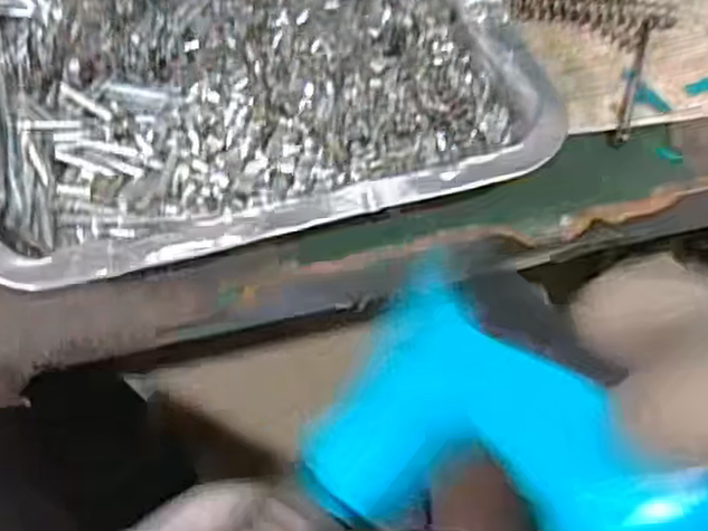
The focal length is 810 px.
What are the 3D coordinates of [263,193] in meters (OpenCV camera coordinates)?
(-0.039, -0.031, 0.348)

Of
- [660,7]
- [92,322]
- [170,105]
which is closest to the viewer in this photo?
[92,322]

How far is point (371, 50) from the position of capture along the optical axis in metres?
0.390

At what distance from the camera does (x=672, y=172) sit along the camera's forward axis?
38.0 cm

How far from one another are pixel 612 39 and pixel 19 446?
1.297 feet

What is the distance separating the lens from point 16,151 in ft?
1.113

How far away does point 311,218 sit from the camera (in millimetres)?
329

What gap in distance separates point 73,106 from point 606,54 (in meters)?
0.257

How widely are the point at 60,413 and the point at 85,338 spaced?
0.627 feet

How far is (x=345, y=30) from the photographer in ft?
1.293

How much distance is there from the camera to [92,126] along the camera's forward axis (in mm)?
353

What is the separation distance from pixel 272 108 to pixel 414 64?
0.073m

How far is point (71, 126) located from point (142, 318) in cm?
9.3

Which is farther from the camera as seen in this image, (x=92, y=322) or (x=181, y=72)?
(x=181, y=72)

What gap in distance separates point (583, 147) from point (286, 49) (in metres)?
0.146

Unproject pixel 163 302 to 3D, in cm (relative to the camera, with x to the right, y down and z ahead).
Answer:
(-7.9, 1.5, 33.4)

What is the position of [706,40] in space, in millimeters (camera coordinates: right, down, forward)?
(174, -112, 413)

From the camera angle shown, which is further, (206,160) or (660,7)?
(660,7)

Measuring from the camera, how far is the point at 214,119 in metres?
0.363

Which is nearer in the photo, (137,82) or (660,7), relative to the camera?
(137,82)

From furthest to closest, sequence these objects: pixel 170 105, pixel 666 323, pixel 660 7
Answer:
pixel 660 7 → pixel 170 105 → pixel 666 323

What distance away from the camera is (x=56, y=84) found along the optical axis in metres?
0.357

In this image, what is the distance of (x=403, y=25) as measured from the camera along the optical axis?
0.397 m
